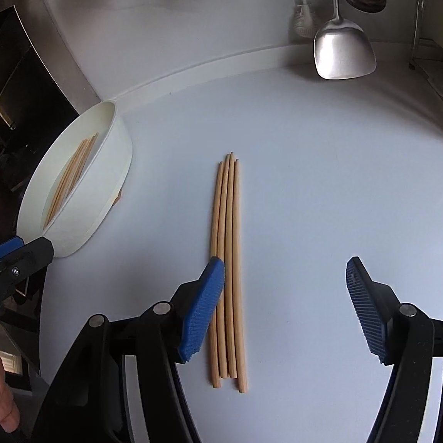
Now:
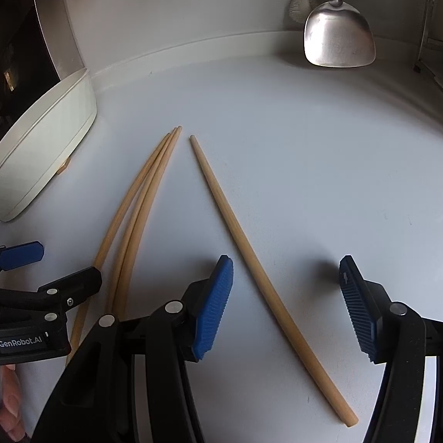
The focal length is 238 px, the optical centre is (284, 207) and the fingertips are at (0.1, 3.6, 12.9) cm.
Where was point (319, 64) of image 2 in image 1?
[329, 78]
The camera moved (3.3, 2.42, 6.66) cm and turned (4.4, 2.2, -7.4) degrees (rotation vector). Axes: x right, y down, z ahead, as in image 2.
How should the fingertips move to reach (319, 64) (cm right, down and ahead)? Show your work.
Match in image 1: (329, 78)
Lens distortion: too large to triangulate
Depth: about 26.4 cm
Right of the camera: about 4.5 cm
Down from the camera: about -18.4 cm
Offset = (right, down, depth) - fingertips = (4.5, -18.4, 26.4) - (0.1, 3.6, 12.9) = (4.4, -22.0, 13.5) cm
Would closing now pinch that exact spot? no
